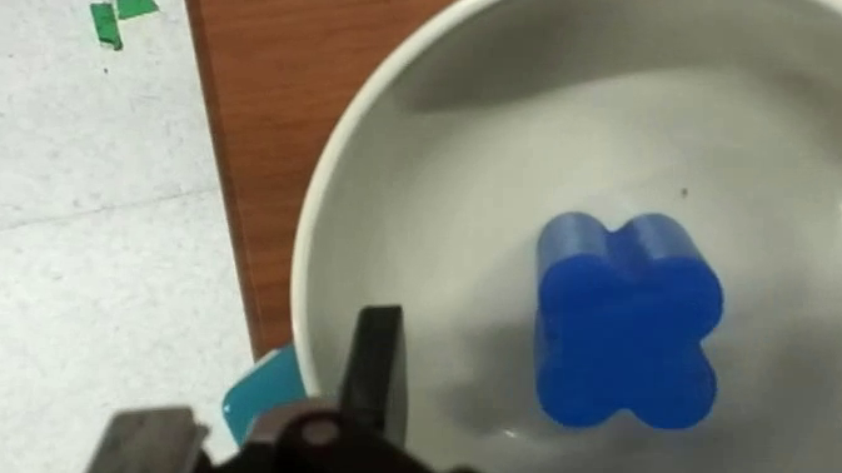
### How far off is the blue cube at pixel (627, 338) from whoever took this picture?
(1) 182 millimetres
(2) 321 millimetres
1

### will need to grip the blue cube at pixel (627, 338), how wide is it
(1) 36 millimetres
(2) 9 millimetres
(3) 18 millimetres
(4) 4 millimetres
1

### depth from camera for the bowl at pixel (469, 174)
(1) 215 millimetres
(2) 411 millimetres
1

